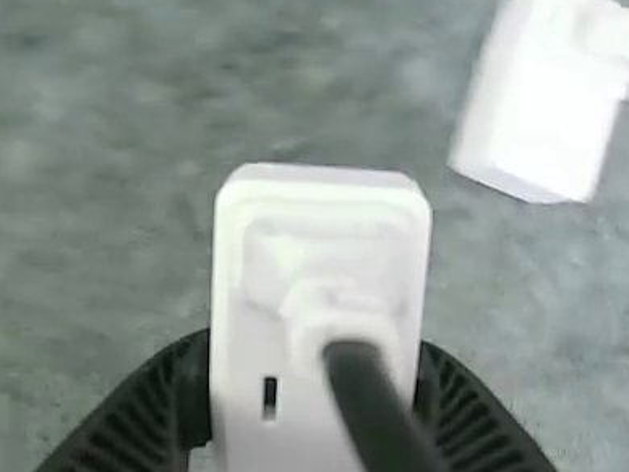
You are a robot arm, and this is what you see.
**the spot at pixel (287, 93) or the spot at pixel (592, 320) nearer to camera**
The spot at pixel (287, 93).

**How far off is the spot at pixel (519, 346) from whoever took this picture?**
About 18.5 cm.

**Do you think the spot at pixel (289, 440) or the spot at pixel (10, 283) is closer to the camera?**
The spot at pixel (289, 440).

